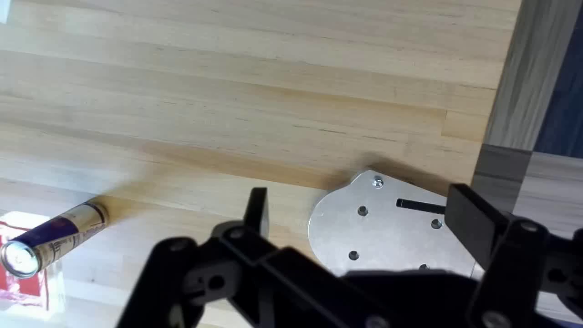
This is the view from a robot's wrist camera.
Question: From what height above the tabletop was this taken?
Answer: 18.0 inches

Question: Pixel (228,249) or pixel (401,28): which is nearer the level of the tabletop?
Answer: pixel (401,28)

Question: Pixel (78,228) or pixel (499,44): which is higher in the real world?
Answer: pixel (78,228)

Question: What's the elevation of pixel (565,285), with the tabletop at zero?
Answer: 13.9 inches

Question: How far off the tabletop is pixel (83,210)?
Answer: 1.3 inches

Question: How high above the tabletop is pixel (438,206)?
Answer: 0.7 inches

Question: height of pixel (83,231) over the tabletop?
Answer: 2.3 inches

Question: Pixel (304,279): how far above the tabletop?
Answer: 15.0 inches

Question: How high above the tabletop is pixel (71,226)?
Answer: 2.8 inches

